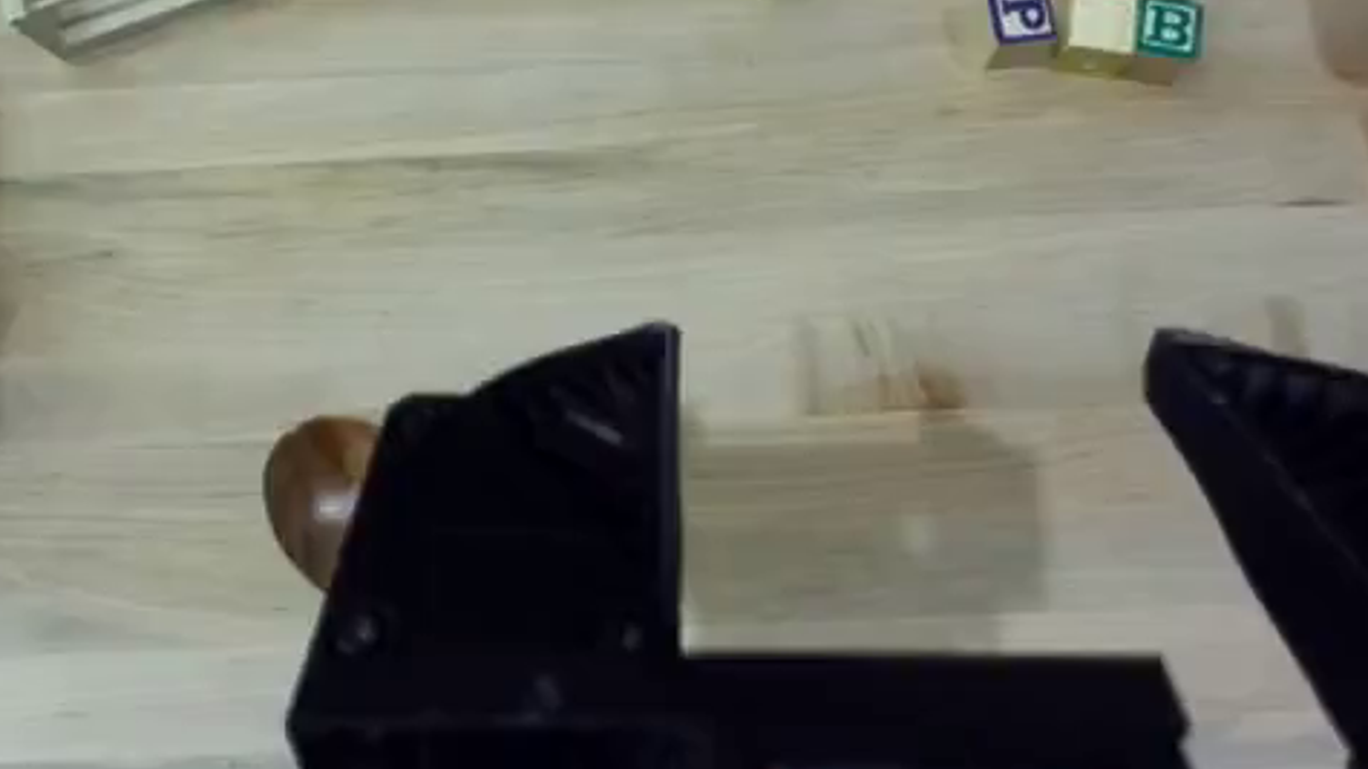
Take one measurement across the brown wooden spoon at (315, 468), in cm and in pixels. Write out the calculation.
True span ≈ 6.2 cm
Edge pixels: (288, 553), (332, 419)
Span in pixels = √((332 - 288)² + (553 - 419)²) = 141 px
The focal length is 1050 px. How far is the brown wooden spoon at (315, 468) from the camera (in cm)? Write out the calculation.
Depth = focal length × true span / span in pixels = 1050 × 6.2 / 141 = 46.2 cm
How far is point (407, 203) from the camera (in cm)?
52.3
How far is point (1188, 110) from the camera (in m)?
0.518
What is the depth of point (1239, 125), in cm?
51.5
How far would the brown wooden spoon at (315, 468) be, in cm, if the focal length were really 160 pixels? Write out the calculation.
Depth = focal length × true span / span in pixels = 160 × 6.2 / 141 = 7.0 cm
